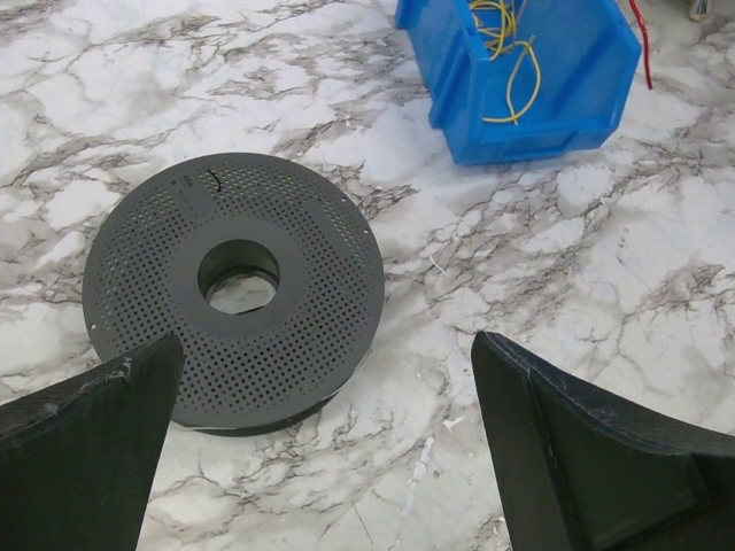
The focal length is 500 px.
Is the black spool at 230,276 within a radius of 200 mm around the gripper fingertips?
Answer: No
